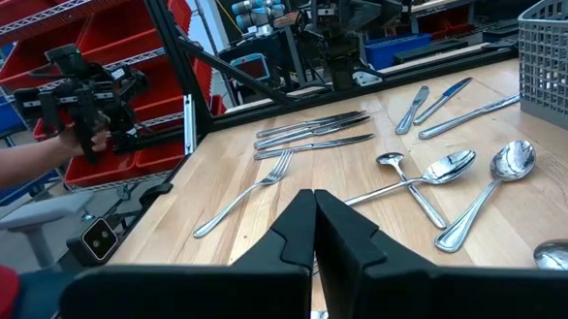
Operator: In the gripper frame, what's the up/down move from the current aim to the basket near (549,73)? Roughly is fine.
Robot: 4 mm up.
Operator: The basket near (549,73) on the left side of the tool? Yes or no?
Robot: No.
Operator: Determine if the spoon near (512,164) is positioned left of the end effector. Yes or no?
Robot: No.
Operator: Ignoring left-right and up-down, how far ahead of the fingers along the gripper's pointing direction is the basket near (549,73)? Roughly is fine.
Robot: 299 mm.
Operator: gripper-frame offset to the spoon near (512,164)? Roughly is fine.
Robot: 235 mm right, 81 mm down, 211 mm forward.
